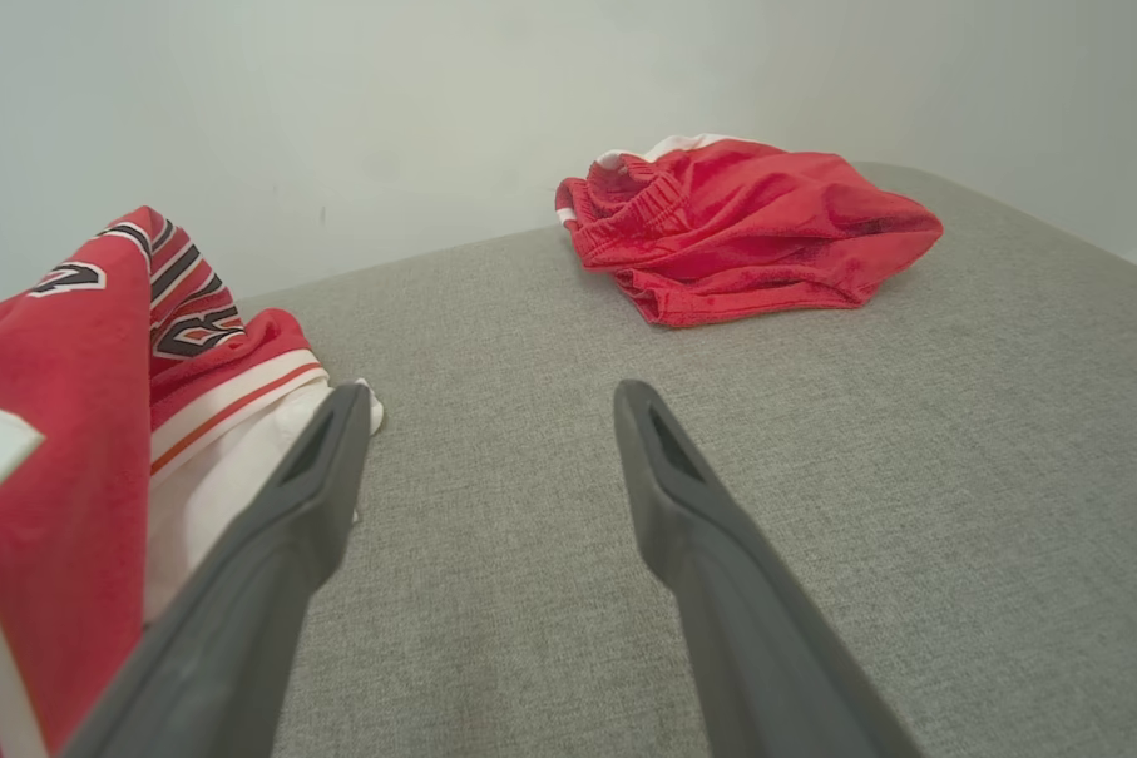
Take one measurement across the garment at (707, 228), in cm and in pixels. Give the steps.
Physical span ≈ 15.2 cm
Edges: (573, 243), (919, 205)
Span in pixels = √((919 - 573)² + (243 - 205)²) = 348 px
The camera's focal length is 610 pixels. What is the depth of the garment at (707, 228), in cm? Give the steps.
Distance = focal length × physical span / span in pixels = 610 × 15.2 / 348 = 26.6 cm
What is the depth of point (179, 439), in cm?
22.4
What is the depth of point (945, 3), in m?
0.502
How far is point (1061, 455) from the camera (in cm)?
18.7
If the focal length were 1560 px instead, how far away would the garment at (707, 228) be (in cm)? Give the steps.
Distance = focal length × physical span / span in pixels = 1560 × 15.2 / 348 = 68.1 cm
